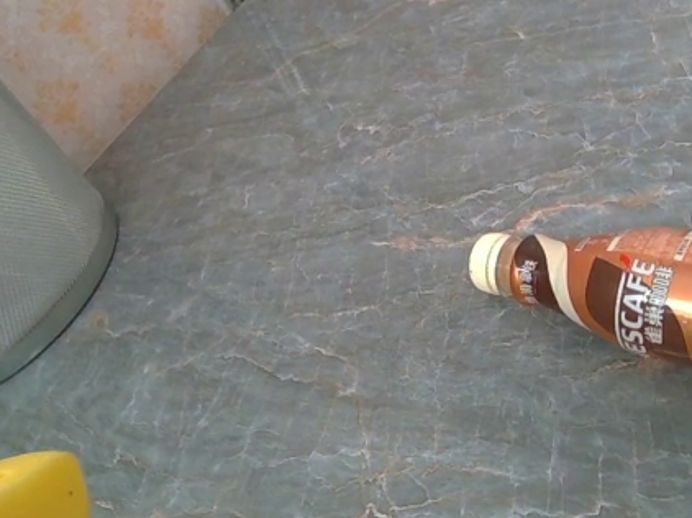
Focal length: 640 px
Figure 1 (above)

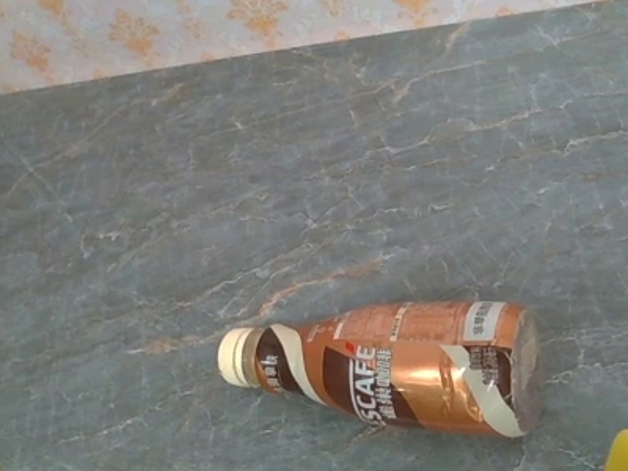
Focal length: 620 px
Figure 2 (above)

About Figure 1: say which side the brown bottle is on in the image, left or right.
right

